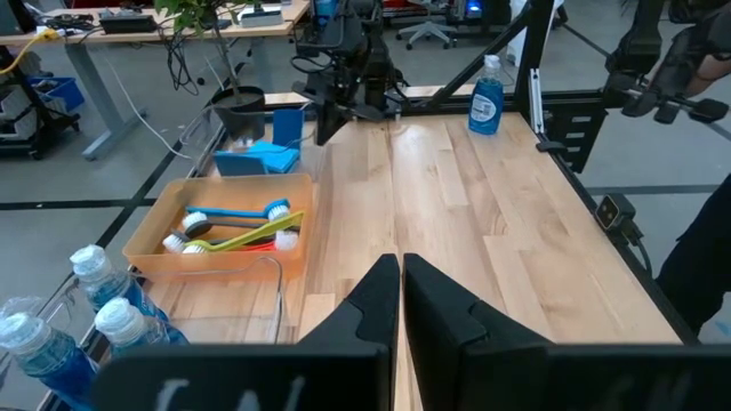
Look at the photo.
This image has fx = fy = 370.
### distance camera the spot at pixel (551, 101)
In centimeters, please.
92.2 centimeters.

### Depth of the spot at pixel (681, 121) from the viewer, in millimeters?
2591 millimeters.

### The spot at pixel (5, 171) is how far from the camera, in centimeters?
243.2 centimeters.

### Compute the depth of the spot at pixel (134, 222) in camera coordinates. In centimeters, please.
198.0 centimeters.

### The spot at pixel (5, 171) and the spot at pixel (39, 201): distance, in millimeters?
568 millimeters.

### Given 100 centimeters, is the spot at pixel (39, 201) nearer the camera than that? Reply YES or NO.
NO.

